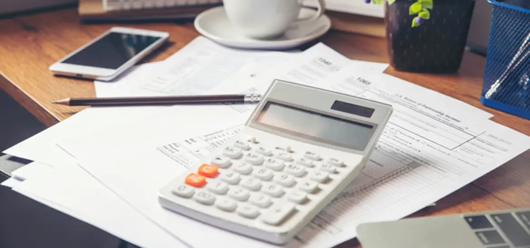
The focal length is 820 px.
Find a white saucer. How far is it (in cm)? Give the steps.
Pixel: (238, 40)
Edge pixels: (195, 27), (325, 33)
Span in pixels = √((325 - 195)² + (33 - 27)²) = 130 px
Actual span ≈ 13.7 cm
Depth = focal length · actual span / span in pixels = 820 · 13.7 / 130 = 86.4 cm
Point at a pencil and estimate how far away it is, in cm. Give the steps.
Pixel: (161, 100)
Edge pixels: (52, 102), (261, 97)
Span in pixels = √((261 - 52)² + (102 - 97)²) = 209 px
Actual span ≈ 18.5 cm
Depth = focal length · actual span / span in pixels = 820 · 18.5 / 209 = 72.6 cm
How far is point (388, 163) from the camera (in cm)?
64.2
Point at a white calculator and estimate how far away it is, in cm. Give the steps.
Pixel: (281, 163)
Edge pixels: (189, 217), (386, 104)
Span in pixels = √((386 - 189)² + (217 - 104)²) = 227 px
Actual span ≈ 17.0 cm
Depth = focal length · actual span / span in pixels = 820 · 17.0 / 227 = 61.4 cm
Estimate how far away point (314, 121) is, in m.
0.65
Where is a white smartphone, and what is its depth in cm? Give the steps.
Pixel: (109, 53)
Edge pixels: (53, 73), (168, 33)
Span in pixels = √((168 - 53)² + (73 - 33)²) = 122 px
Actual span ≈ 12.1 cm
Depth = focal length · actual span / span in pixels = 820 · 12.1 / 122 = 81.3 cm
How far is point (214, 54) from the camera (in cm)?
83.0
